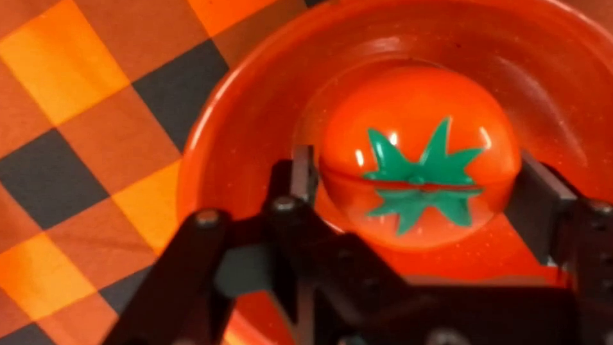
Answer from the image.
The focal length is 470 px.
### Laying a cloth over one half of the frame, right or left, which half leaves the tomato seen at (420, 96) covered?
right

### Stitching this image onto the right end of a panorama, would the red bowl seen at (452, 13) sit nearer the stitch line than the far edge?
no

### Which side edge of the image, left or right, would the tomato seen at (420, 96) reach first if pushed sideways along the shortest route out?
right

### To slip past the red bowl seen at (452, 13) without contact, should the gripper travel along the left or right part of the frame?
left

### If a printed copy of the photo were rotated by 180 degrees once, where would the checked cloth seen at (58, 67) be, left or right?
right

